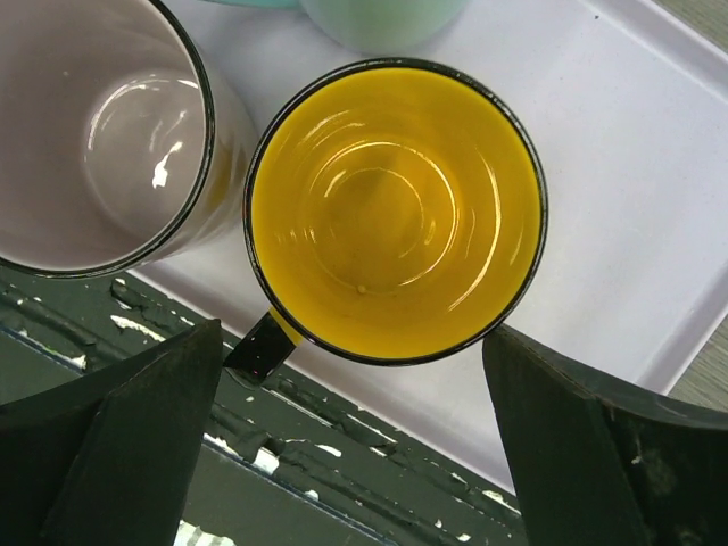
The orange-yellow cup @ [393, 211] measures 0.08 meters across.
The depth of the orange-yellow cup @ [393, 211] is 0.17 meters.
